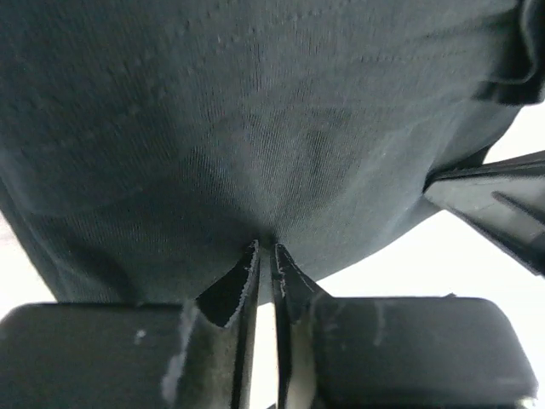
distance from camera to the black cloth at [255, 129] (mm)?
111 mm or so.
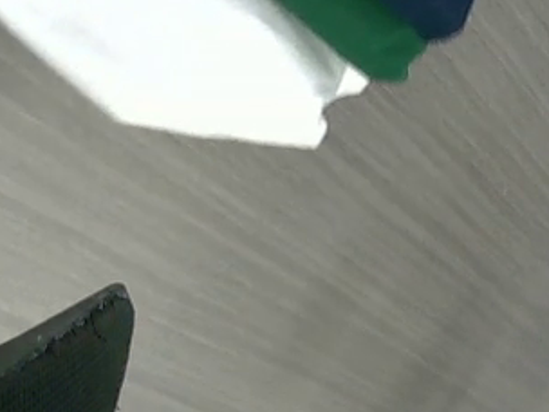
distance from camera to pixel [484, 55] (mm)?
399 mm or so.
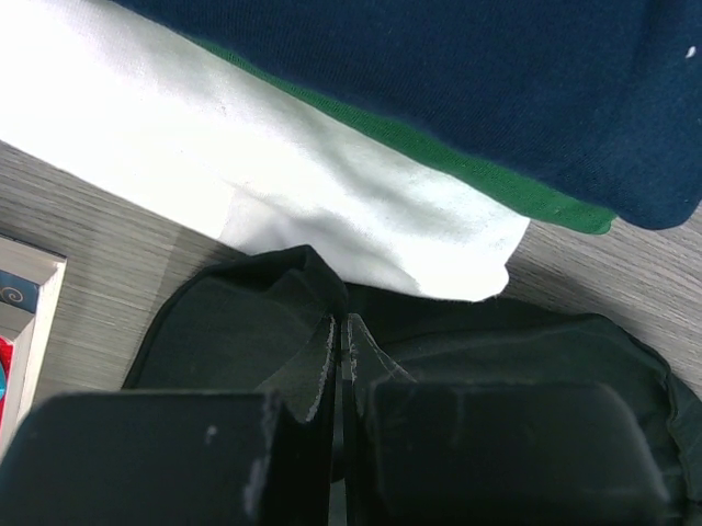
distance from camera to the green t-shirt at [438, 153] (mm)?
122 mm or so.
